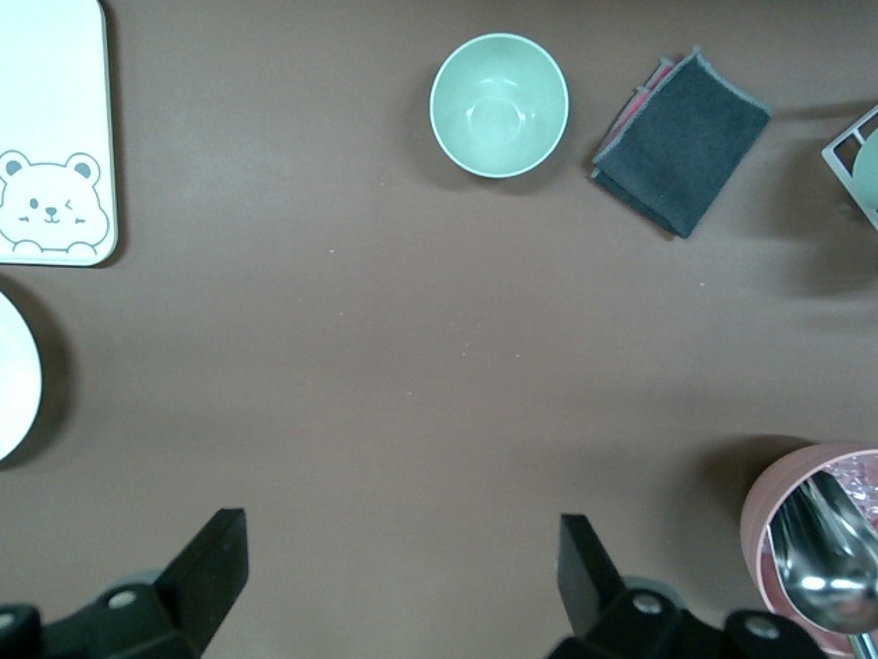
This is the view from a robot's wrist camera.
In this image, the depth of the bowl near <498, 96> is roughly 0.492 metres.
The bowl near <498, 96> measures 0.121 metres across.
